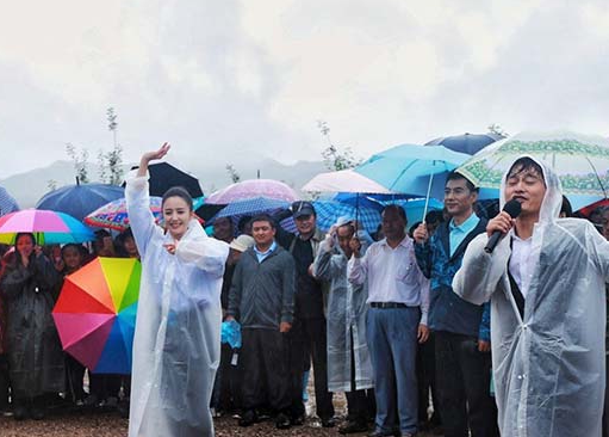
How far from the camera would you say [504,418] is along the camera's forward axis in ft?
12.9

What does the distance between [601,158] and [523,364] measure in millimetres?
1647

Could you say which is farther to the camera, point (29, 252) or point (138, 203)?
point (29, 252)

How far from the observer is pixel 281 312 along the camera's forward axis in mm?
8032

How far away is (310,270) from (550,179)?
4.24m

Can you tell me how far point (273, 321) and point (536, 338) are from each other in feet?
14.6

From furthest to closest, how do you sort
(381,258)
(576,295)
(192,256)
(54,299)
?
(54,299) > (381,258) > (192,256) > (576,295)

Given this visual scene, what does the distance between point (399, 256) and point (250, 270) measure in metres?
1.59

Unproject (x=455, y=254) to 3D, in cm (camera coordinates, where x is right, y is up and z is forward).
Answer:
(111, -27, 619)

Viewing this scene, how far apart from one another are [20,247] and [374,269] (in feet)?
11.6

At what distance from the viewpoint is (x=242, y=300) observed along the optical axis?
320 inches

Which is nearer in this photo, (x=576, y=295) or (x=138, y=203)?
(x=576, y=295)

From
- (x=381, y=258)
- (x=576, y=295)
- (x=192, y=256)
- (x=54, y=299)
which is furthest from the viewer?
(x=54, y=299)

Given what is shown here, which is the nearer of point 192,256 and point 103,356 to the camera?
point 192,256

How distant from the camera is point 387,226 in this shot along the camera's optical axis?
7.31 meters

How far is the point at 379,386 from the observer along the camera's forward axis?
7.27 metres

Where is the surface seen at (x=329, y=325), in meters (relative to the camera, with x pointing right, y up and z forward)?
(0.23, -0.98, 7.83)

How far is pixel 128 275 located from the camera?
7906mm

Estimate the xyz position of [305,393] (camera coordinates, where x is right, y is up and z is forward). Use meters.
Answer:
(0.01, -1.87, 9.09)

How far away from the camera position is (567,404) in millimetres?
3732

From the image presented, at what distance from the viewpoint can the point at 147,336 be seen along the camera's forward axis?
5.28 meters

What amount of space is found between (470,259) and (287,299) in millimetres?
4204

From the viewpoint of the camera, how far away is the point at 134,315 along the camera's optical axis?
7725 mm
